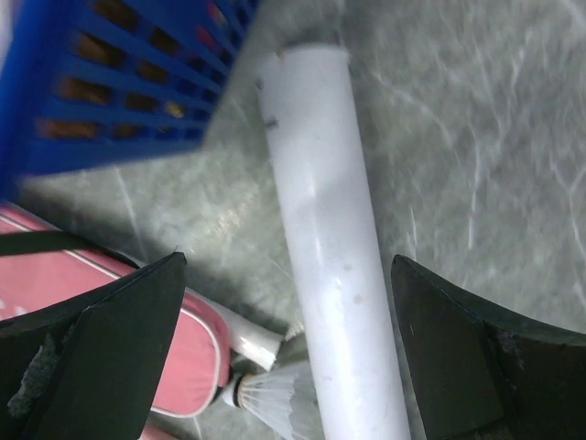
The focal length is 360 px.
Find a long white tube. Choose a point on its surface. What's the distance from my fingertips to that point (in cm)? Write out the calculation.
Where the fingertips would meet: at (287, 262), depth ≈ 14.9 cm
Long white tube: at (308, 110), depth ≈ 22.6 cm
Forward = object depth − fingertip depth = 22.6 − 14.9 = 7.7 cm
Right of the fingertips ≈ 1.0 cm
Down from the fingertips ≈ -8.6 cm
Straight-line distance = √(forward² + right² + down²) = √(7.7² + 1.0² + (-8.6)²) = 11.6 cm
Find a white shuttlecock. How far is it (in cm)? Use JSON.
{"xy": [279, 396], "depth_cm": 27.3}
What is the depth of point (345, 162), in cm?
23.6
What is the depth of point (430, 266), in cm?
29.2
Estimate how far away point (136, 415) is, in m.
0.106
